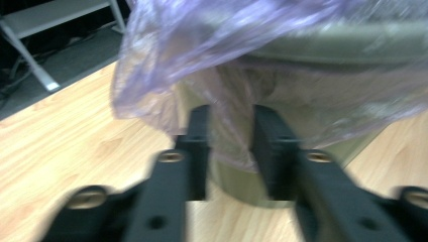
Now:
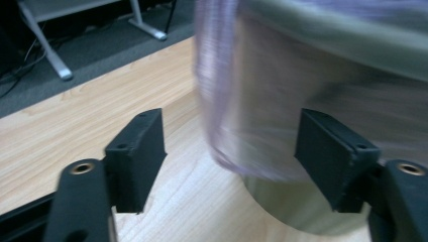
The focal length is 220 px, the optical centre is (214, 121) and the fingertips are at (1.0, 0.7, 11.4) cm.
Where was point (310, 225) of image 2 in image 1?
[260, 200]
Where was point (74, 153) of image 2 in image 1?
[45, 158]
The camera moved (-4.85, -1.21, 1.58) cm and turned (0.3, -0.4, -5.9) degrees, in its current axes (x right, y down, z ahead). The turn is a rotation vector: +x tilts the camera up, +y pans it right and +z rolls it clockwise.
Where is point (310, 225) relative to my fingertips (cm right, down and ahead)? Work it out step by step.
Same point in image 1: (260, 200)
Lens distortion: small
Corrected for the turn = (260, 200) rotated by (-0.3, 0.4, 5.9) degrees = (253, 206)
Shift in x = 253 - 310 = -57 px
Pixels from centre = 253 - 214 = 39 px
Depth = (focal length * move right - pixels from centre * move ahead) / shift = (220 * (-4.85) - 39 * 1.58) / (-57) = (-1067 - 61.62) / (-57) = -1128.62 / (-57) = 19.8 cm
Right of the camera ≈ 8.8 cm
Down from the camera ≈ 9.5 cm
From the fingertips = (right, down, depth) - fingertips = (8.8, 9.5, 19.8) - (1.0, 0.7, 11.4) = (7.8, 8.8, 8.4) cm
Would the fingertips close on that exact spot? no
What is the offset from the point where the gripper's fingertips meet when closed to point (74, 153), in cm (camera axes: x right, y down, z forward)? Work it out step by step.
Same point in image 1: (45, 158)
Lens distortion: small
Corrected for the turn = (45, 158) rotated by (-0.3, 0.4, 5.9) degrees = (44, 142)
Shift in x = 44 - 74 = -30 px
Pixels from centre = 44 - 214 = -170 px
Depth = (focal length * move right - pixels from centre * move ahead) / shift = (220 * (-4.85) - (-170) * 1.58) / (-30) = (-1067 - (-268.6)) / (-30) = -798.4 / (-30) = 26.6 cm
Right of the camera ≈ -17.1 cm
Down from the camera ≈ 4.0 cm
From the fingertips = (right, down, depth) - fingertips = (-17.1, 4.0, 26.6) - (1.0, 0.7, 11.4) = (-18.1, 3.3, 15.2) cm
Would the fingertips close on that exact spot? no
